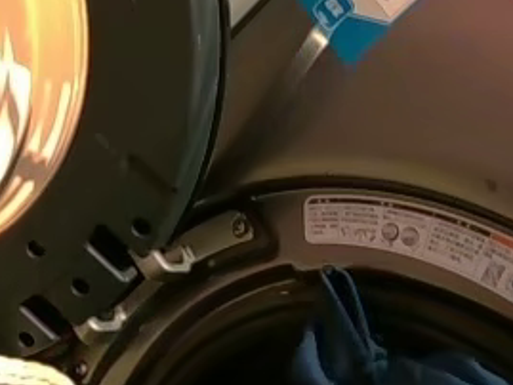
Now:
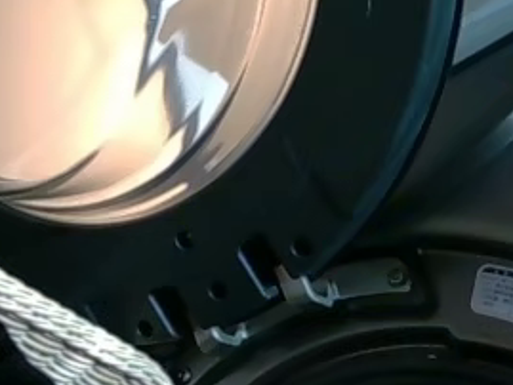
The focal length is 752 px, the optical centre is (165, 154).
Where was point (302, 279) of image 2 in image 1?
[153, 254]
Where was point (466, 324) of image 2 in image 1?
[305, 256]
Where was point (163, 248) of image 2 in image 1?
[19, 261]
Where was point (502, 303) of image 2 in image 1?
[330, 229]
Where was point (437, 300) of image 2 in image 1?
[277, 239]
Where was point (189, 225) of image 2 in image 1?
[35, 234]
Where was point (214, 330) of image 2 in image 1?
[91, 322]
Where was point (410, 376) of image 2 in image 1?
[272, 315]
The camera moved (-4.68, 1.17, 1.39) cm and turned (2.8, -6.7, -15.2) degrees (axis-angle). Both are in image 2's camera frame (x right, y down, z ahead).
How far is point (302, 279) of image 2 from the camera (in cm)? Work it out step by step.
Same point in image 1: (153, 254)
Lens distortion: small
With the camera's turn undone = (153, 254) rotated by (-2.8, 6.7, 15.2) degrees = (209, 297)
Parallax in x = 209 - 302 = -93 px
Pixels from centre = 209 - 165 = 44 px
Depth = (focal length × move right - pixels from centre × move ahead) / parallax = (752 × (-4.68) - 44 × 1.39) / (-93) = (-3519.36 - 61.16) / (-93) = -3580.52 / (-93) = 38.5 cm
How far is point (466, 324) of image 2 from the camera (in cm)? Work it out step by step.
Same point in image 1: (305, 256)
Lens distortion: small
With the camera's turn undone = (305, 256) rotated by (-2.8, 6.7, 15.2) degrees = (361, 343)
Parallax in x = 361 - 466 = -105 px
Pixels from centre = 361 - 165 = 196 px
Depth = (focal length × move right - pixels from centre × move ahead) / parallax = (752 × (-4.68) - 196 × 1.39) / (-105) = (-3519.36 - 272.44) / (-105) = -3791.8 / (-105) = 36.1 cm
